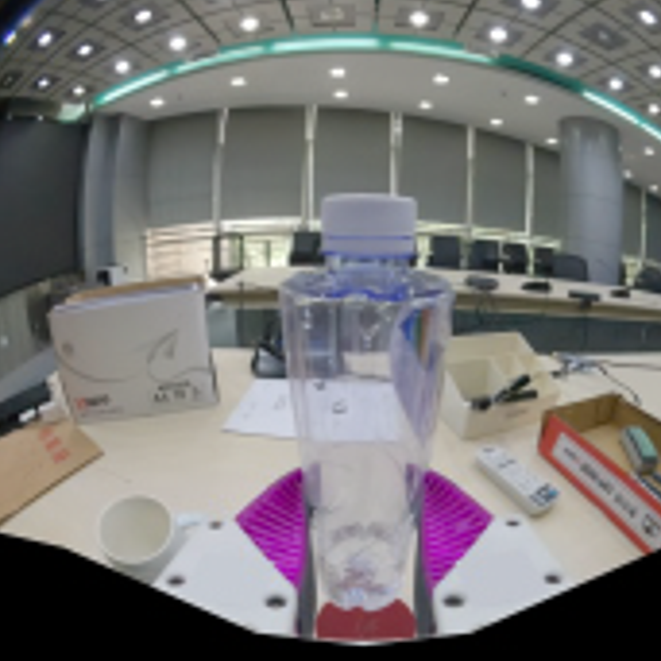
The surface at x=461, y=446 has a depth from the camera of 47.3 cm.
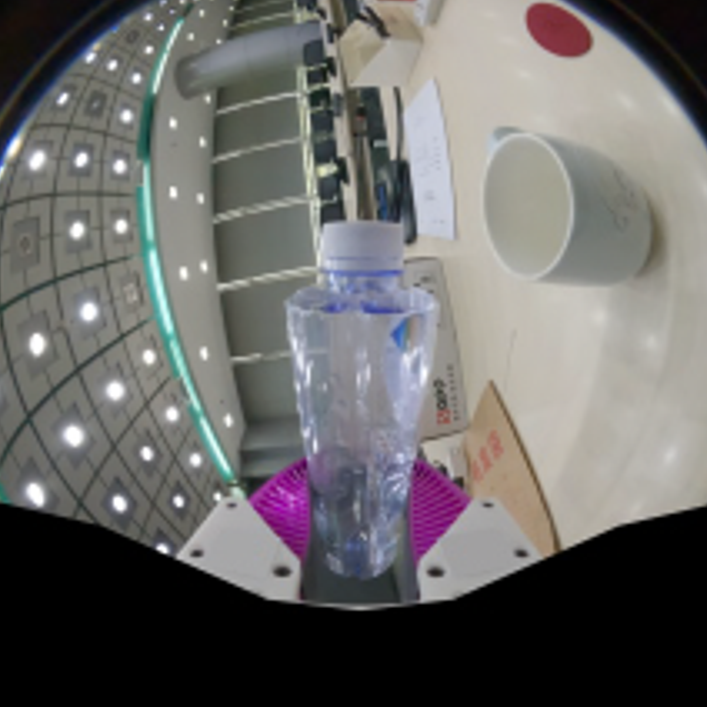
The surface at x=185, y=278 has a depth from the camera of 364.9 cm.
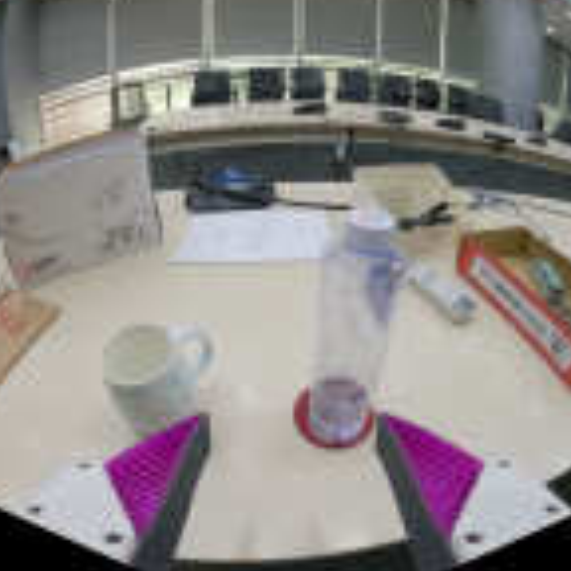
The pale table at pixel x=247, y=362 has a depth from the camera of 42.2 cm.
